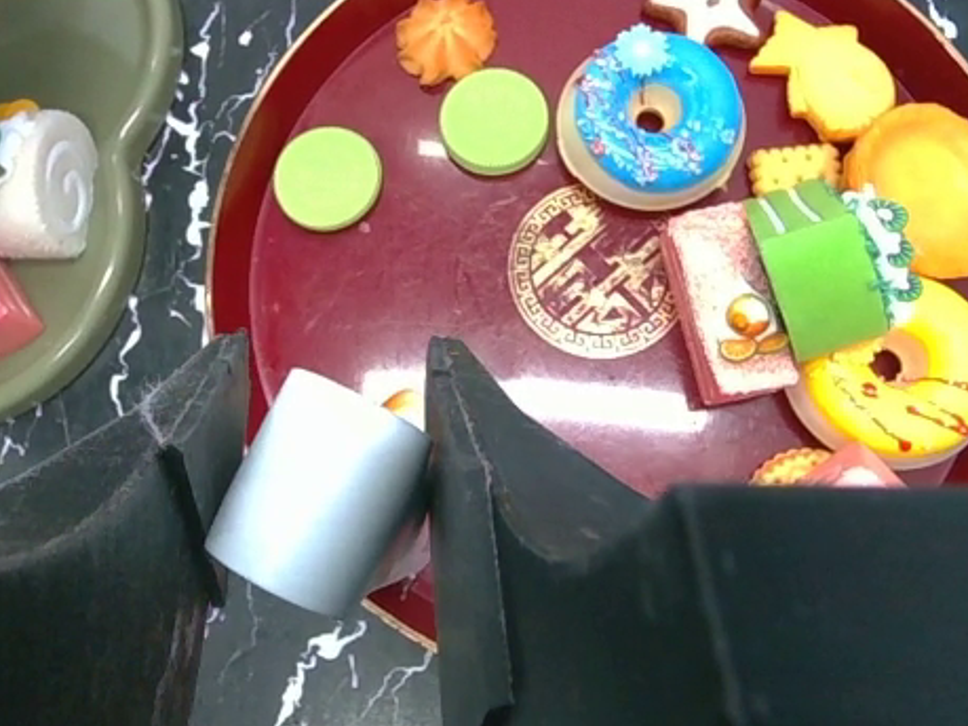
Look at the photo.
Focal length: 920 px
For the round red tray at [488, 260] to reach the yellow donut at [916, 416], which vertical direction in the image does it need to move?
down
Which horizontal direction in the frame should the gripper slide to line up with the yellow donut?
right
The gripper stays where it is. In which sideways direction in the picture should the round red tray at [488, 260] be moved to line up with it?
left
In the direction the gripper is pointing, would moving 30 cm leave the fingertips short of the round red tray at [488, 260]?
no
